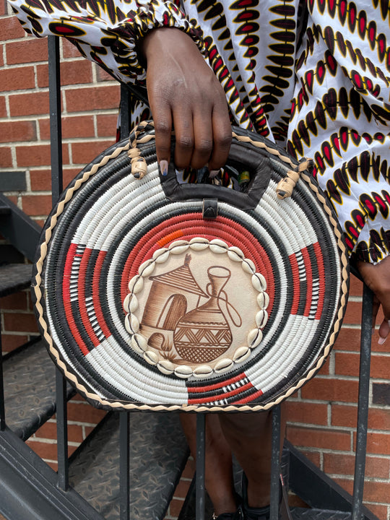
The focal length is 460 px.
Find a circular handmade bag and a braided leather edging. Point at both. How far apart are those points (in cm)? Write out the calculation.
Circular handmade bag: at (191, 281), depth: about 49.7 cm
Braided leather edging: at (185, 407), depth: about 53.3 cm
Difference across the image: about 14.8 cm
Depth difference = 53.3 - 49.7 = 3.6 cm
Total distance = sqrt(difference across the image^2 + depth difference^2) = sqrt(14.8^2 + 3.6^2) = 15.2 cm
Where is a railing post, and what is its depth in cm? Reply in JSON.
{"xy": [55, 198], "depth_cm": 60.7}
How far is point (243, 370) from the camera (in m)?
0.531
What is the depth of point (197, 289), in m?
0.497
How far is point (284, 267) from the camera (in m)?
0.515
